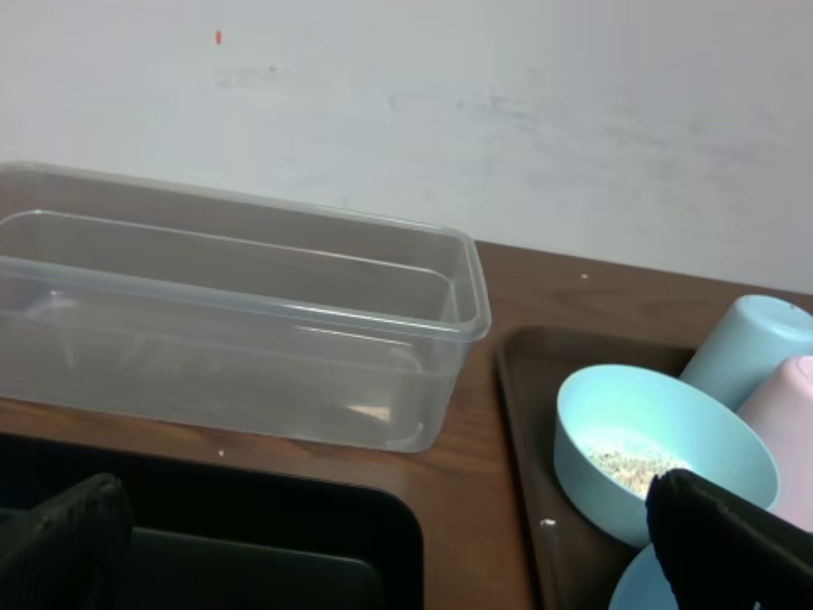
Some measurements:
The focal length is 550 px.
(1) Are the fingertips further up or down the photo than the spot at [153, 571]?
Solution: up
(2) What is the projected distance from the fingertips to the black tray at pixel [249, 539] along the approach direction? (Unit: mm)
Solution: 113
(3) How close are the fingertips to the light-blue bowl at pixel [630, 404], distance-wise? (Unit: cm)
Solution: 30
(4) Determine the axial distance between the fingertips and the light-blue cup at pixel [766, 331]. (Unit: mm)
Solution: 244
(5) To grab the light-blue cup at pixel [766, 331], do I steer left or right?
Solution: right
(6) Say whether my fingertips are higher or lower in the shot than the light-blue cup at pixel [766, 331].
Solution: lower
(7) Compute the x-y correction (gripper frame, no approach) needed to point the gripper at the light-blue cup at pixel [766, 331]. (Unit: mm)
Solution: 246 right, then 100 down
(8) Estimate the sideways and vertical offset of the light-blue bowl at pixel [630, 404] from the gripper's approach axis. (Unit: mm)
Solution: 153 right, then 138 down
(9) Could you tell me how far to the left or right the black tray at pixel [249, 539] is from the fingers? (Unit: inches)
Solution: 3 left
